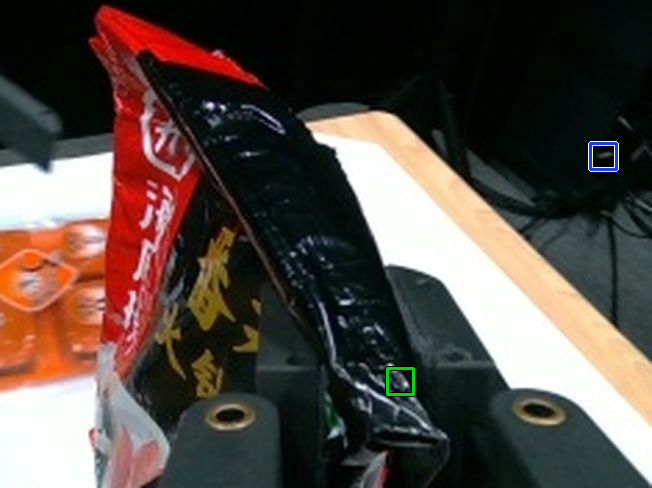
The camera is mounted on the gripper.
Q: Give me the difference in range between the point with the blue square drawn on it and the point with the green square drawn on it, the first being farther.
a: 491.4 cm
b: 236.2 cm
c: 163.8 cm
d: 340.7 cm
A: c
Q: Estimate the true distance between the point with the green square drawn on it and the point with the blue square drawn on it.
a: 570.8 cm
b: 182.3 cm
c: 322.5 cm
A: b
